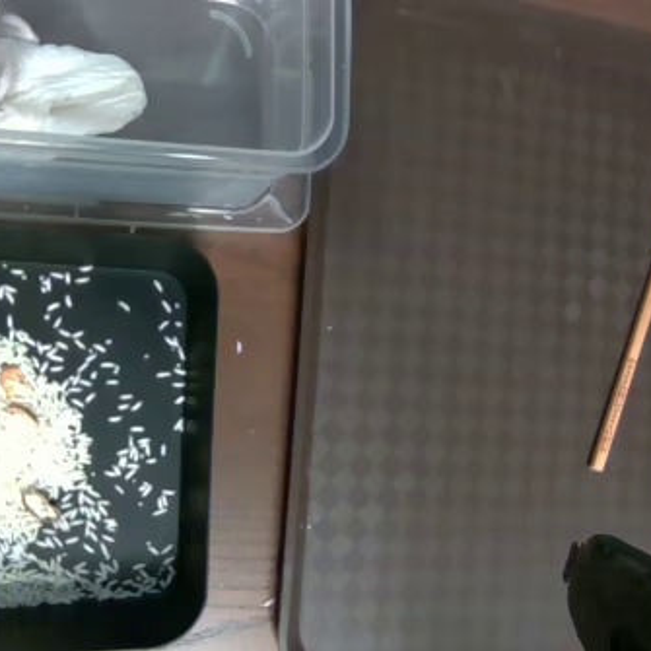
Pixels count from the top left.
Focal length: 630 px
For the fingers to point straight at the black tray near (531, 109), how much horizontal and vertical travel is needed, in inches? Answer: Needs 6.3 in right and 1.4 in up to point at the black tray near (531, 109).
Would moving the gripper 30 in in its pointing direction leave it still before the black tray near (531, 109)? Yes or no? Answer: no
